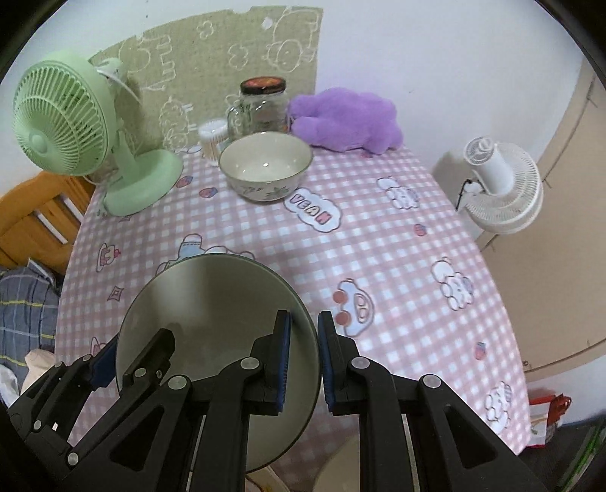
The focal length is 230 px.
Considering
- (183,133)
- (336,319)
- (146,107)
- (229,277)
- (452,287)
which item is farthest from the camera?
(183,133)

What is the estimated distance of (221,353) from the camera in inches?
6.06

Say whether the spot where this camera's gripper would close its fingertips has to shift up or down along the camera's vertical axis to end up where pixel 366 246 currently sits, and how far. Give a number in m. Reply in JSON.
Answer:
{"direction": "up", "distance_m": 0.054}

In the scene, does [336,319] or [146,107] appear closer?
[336,319]

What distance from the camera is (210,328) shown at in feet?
0.500

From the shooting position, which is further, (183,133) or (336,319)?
(183,133)

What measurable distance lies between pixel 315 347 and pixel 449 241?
0.320 m

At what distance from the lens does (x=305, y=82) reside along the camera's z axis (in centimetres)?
35.7

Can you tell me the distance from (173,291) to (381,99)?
47.2cm

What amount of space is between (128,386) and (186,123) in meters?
0.470

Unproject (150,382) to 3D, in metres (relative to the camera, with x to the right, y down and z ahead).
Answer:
(-0.070, 0.057, 0.080)

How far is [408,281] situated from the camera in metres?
0.277

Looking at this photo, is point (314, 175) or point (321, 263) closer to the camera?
point (321, 263)

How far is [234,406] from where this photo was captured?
57 mm

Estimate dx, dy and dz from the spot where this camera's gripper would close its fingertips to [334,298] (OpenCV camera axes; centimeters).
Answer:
(3.7, 0.8, 13.3)

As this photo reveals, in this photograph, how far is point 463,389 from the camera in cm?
20.2

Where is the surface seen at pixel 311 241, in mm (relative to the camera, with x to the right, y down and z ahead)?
(14, -23, 301)

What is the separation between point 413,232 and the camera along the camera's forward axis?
0.318m

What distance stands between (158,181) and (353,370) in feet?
1.337

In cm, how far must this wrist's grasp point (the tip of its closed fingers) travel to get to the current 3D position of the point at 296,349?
1.9

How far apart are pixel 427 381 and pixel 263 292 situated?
0.097 m

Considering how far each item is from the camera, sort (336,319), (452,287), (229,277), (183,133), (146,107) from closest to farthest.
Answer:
(229,277) → (336,319) → (452,287) → (146,107) → (183,133)

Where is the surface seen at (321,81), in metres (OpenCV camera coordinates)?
(0.040, -0.350, 0.361)

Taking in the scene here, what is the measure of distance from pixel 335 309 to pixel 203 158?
361mm

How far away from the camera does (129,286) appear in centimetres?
25.2

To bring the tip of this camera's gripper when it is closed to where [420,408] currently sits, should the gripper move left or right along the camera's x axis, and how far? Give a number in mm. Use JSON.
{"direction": "right", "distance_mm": 39}

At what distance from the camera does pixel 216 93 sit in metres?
0.336
